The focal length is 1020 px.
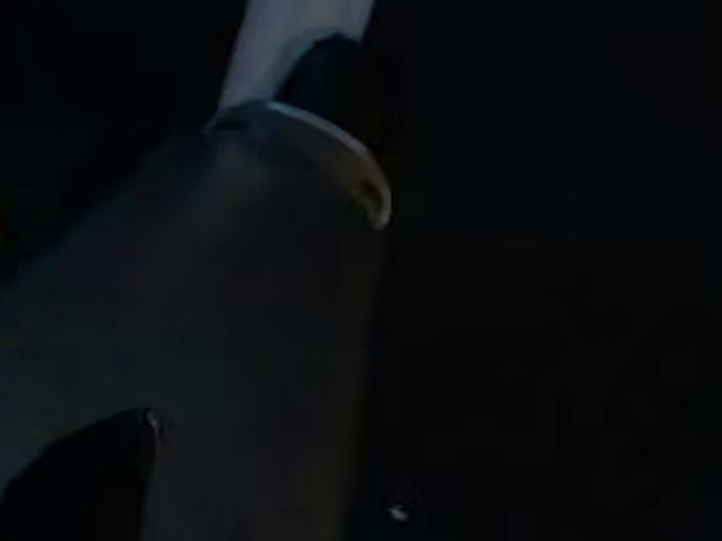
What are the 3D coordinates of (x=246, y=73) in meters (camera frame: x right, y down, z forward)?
(-0.063, -0.109, 0.568)

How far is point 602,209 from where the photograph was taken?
58.1 centimetres

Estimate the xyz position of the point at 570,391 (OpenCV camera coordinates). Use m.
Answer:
(0.128, 0.075, 0.619)

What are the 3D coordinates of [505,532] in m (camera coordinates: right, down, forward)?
(0.095, 0.172, 0.662)

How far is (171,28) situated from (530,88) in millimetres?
205

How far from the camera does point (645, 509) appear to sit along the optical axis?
25.26 inches

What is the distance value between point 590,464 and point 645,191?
0.583 feet

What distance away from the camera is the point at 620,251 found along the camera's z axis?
23.14 inches

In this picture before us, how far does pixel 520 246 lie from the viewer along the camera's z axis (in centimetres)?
59.3

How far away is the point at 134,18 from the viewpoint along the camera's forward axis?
582mm

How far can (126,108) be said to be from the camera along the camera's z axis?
59.8 cm

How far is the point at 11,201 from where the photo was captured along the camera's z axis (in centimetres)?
63.5

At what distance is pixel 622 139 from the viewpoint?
56.8cm

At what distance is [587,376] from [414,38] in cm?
22.7

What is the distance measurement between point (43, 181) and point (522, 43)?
29.8 cm

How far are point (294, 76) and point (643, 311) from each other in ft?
0.804

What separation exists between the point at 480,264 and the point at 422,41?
13.3cm

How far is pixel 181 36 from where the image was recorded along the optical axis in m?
0.581
